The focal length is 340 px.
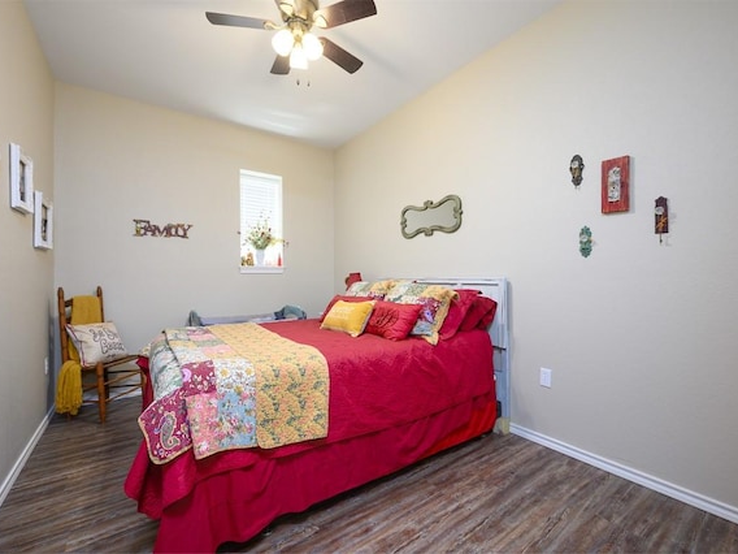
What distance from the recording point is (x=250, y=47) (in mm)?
2625

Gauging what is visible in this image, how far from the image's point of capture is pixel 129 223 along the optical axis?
11.4ft

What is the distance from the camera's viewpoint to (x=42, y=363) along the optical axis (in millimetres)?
2698

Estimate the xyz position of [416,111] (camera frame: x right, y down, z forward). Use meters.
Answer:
(0.48, -1.66, 3.43)

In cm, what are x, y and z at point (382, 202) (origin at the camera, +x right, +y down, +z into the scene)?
(16, -85, 391)

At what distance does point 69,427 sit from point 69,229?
5.74ft

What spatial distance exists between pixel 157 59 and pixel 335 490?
340 centimetres

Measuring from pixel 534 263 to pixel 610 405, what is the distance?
98 cm

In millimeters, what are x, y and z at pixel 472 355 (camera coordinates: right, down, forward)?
(717, 542, 2367)

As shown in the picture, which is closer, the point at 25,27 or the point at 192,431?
the point at 192,431

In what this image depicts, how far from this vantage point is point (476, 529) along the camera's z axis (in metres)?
1.55

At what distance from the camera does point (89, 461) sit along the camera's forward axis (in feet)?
7.15

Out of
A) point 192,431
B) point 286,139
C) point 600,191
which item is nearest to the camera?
point 192,431

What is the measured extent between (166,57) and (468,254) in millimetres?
2918

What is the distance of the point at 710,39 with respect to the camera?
5.41 feet

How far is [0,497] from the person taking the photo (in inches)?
68.7

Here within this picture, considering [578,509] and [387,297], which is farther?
[387,297]

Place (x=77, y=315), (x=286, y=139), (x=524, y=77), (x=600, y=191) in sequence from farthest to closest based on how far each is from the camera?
(x=286, y=139)
(x=77, y=315)
(x=524, y=77)
(x=600, y=191)

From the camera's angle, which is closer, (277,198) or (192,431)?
(192,431)

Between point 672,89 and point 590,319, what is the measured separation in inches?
51.6

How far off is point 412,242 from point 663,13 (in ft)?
7.50

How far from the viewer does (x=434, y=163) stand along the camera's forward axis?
10.6 feet

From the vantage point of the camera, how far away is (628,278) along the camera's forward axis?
1940mm
